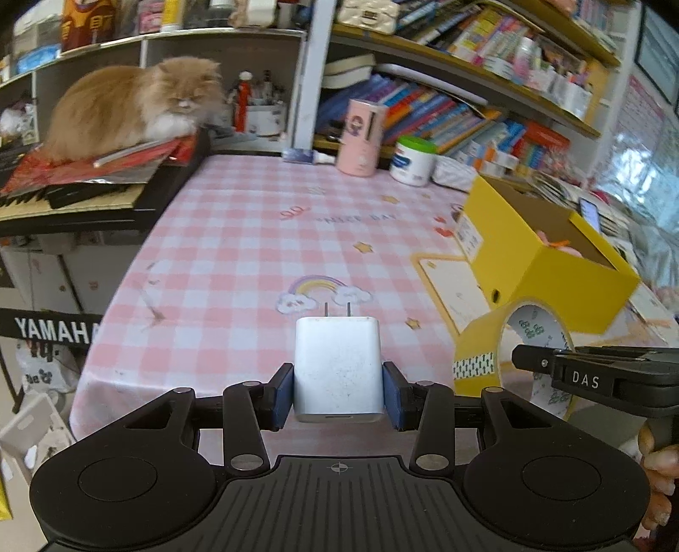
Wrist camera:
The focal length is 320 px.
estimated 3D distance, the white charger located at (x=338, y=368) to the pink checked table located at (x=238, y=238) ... 318 mm
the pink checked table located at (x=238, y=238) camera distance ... 405 mm
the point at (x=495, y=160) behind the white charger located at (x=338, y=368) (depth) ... 651 mm
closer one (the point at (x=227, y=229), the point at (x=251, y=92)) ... the point at (x=227, y=229)
